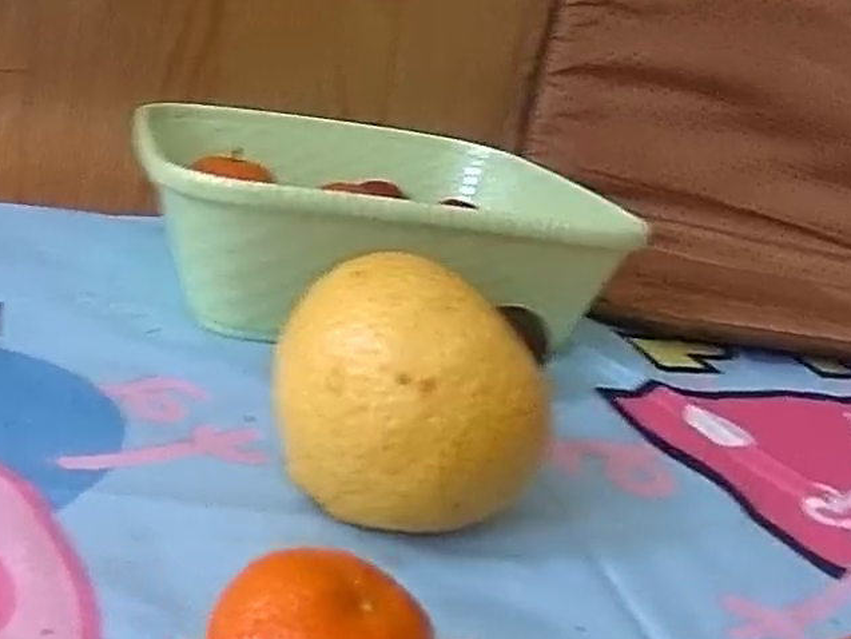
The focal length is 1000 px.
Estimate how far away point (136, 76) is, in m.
0.45
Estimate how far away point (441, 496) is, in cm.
21.3
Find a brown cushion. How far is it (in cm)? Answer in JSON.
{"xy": [798, 100], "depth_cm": 50.0}
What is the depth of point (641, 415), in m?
0.31
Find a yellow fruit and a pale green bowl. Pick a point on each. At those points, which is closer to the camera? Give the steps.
Yellow fruit: at (413, 408), depth ≈ 20.5 cm
Pale green bowl: at (539, 239), depth ≈ 30.4 cm
Depths: 20.5 < 30.4
Answer: yellow fruit
